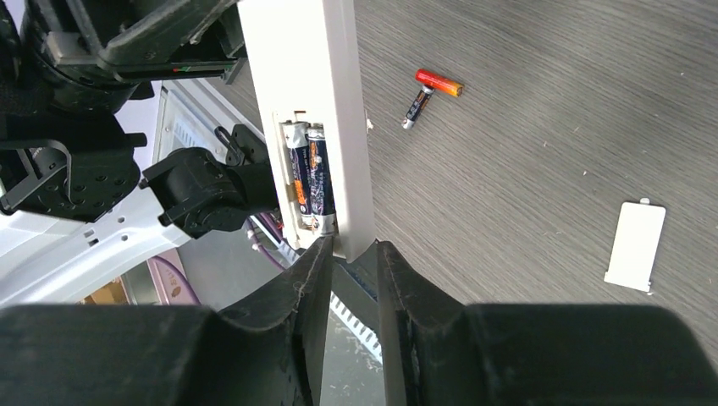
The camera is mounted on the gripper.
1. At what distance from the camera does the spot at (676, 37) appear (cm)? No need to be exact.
About 22 centimeters.
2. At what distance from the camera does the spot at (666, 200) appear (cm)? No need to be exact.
About 24 centimeters.
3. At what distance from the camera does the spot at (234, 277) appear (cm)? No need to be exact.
About 60 centimeters.
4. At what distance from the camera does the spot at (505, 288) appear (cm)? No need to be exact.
About 32 centimeters.
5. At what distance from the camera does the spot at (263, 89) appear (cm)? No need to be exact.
About 13 centimeters.
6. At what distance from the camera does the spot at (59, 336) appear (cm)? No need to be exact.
About 3 centimeters.
